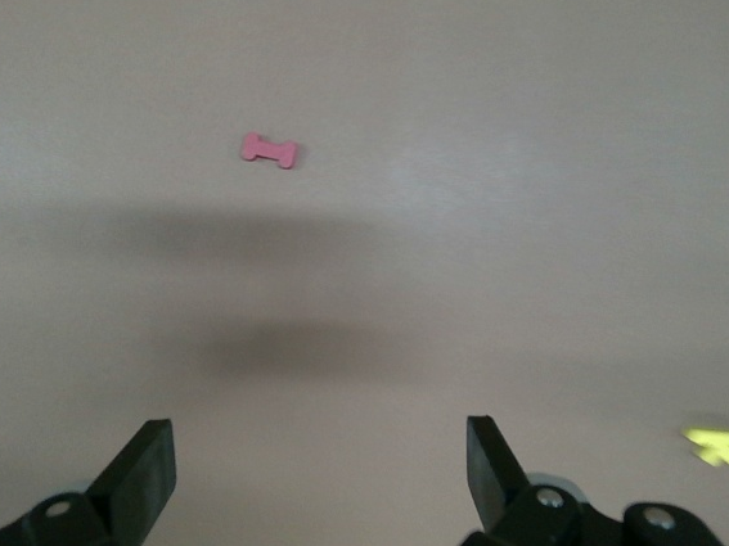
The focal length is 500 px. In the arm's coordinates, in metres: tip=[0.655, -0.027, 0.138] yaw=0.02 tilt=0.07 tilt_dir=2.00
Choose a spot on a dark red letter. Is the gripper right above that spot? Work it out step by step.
Dark red letter: pixel (270, 150)
Where the gripper would land: (340, 328)
Offset right in the image ≈ -0.039 m
Offset up in the image ≈ 0.107 m
Image right, in the arm's axes = (cos(yaw), sin(yaw)) = (cos(0.02), sin(0.02)) = (1.000, 0.020)
Image up, in the arm's axes = (-sin(yaw), cos(yaw)) = (-0.020, 1.000)
Move = offset right × image right + offset up × image up = -0.039 × (1.000, 0.020) + 0.107 × (-0.020, 1.000) = (-0.041, 0.106) m
Goal = tip + move = (0.655, -0.027) + (-0.041, 0.106) = (0.614, 0.079) m
Distance to move = √((-0.041)² + 0.106²) = 0.114 m
Lined up (within 0.02 m)? 0.114 ≥ 0.02, so no
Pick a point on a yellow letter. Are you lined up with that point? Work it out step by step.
Yellow letter: pixel (714, 447)
Where the gripper would land: (340, 328)
Offset right in the image ≈ 0.226 m
Offset up in the image ≈ -0.076 m
Image right, in the arm's axes = (cos(yaw), sin(yaw)) = (cos(0.02), sin(0.02)) = (1.000, 0.020)
Image up, in the arm's axes = (-sin(yaw), cos(yaw)) = (-0.020, 1.000)
Move = offset right × image right + offset up × image up = 0.226 × (1.000, 0.020) + (-0.076) × (-0.020, 1.000) = (0.228, -0.071) m
Goal = tip + move = (0.655, -0.027) + (0.228, -0.071) = (0.883, -0.098) m
Distance to move = √(0.228² + (-0.071)²) = 0.239 m
Lined up (within 0.02 m)? 0.239 ≥ 0.02, so no
